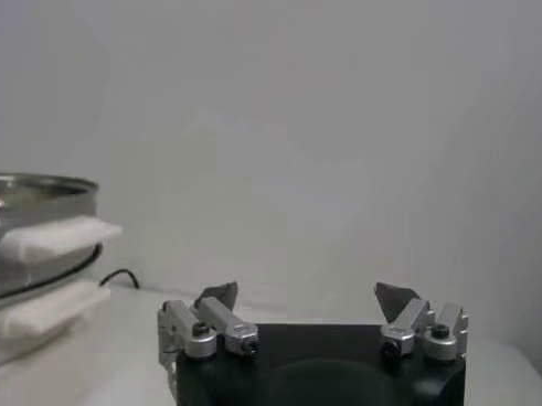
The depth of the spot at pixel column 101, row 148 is 675 mm.
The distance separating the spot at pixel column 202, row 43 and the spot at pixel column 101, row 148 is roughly 269 mm.
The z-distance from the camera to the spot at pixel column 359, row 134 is 540 mm.
